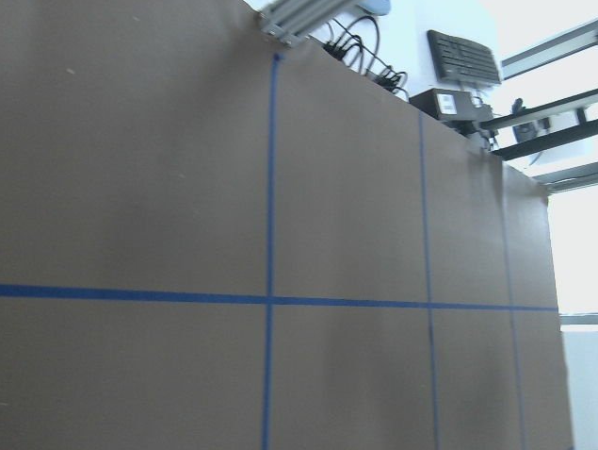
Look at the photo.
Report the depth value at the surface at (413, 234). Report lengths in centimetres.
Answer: 78.1 cm
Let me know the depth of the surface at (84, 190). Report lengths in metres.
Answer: 0.416 m
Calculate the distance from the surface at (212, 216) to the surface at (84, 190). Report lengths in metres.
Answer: 0.146 m
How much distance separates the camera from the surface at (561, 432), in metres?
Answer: 1.067 m
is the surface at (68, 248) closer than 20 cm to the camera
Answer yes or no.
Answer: no
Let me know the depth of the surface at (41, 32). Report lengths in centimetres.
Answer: 40.8 cm
